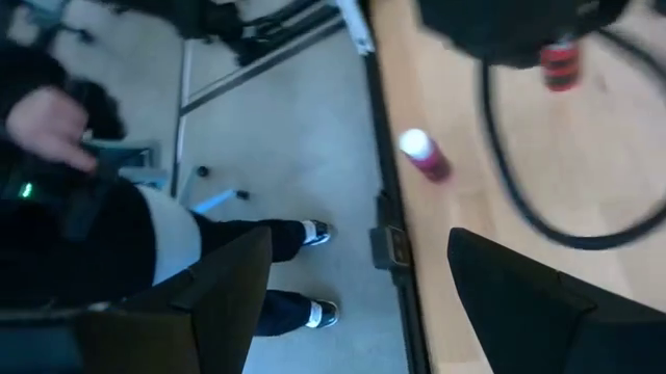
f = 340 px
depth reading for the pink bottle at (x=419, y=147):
34.1 cm
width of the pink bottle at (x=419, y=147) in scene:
3.0 cm
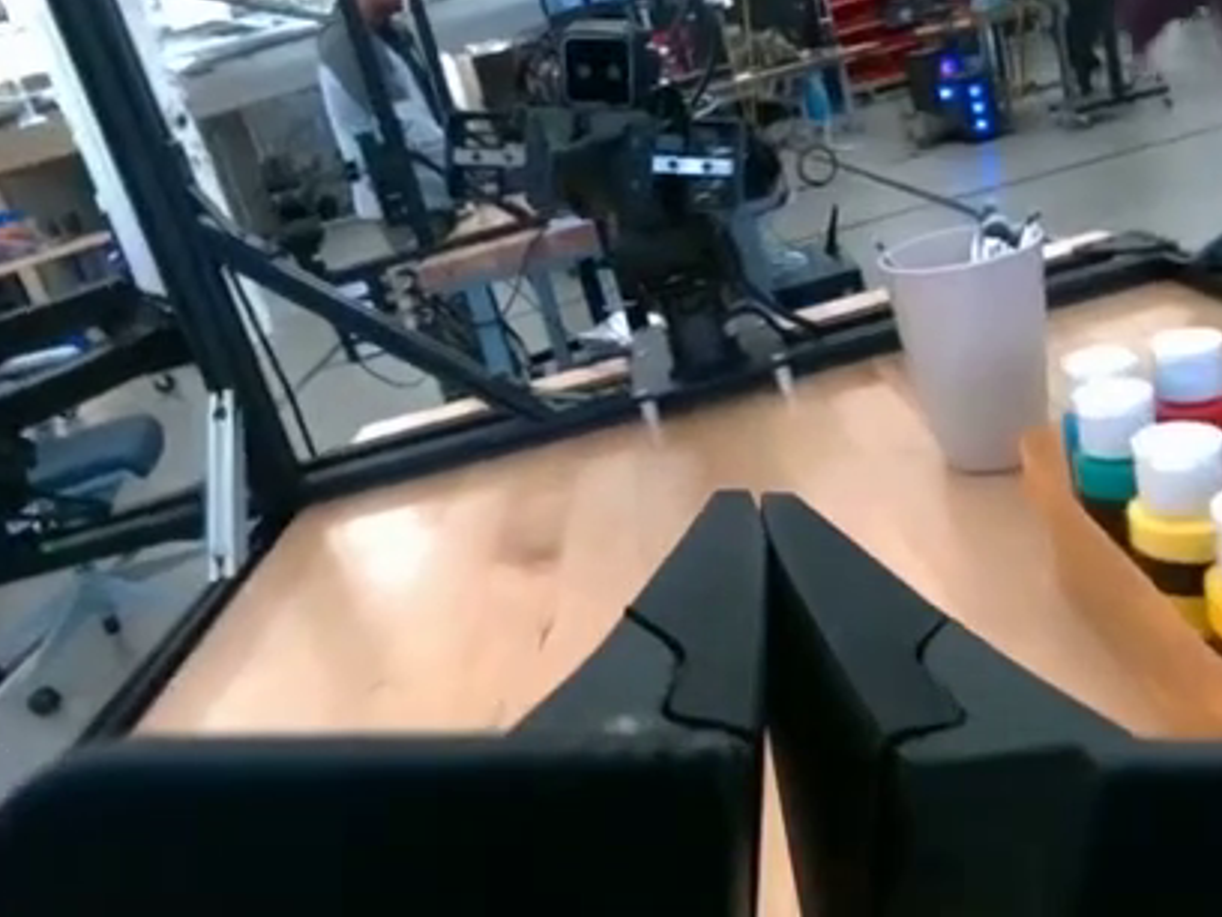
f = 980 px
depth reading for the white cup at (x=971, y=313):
50.4 cm
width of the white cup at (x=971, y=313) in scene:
7.7 cm
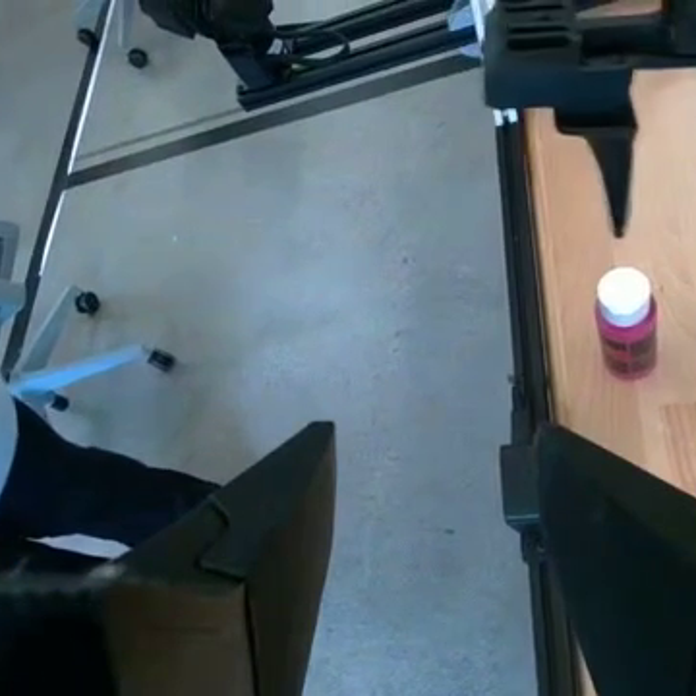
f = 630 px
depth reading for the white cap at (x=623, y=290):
33.6 cm
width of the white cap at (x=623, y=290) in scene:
2.7 cm
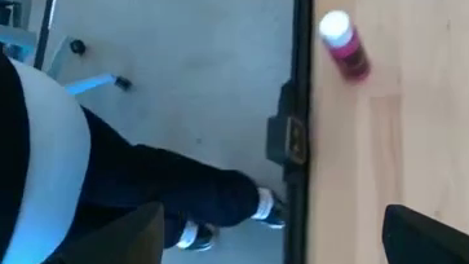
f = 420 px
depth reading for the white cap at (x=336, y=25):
38.7 cm
